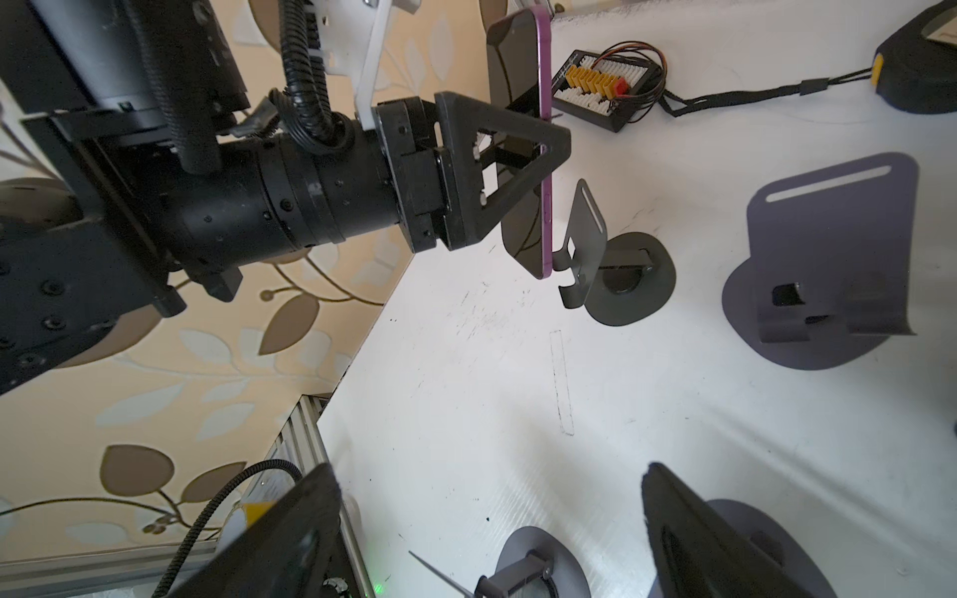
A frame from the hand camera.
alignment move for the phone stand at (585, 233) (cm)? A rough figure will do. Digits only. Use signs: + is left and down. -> [-7, -1]
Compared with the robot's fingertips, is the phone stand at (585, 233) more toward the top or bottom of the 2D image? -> top
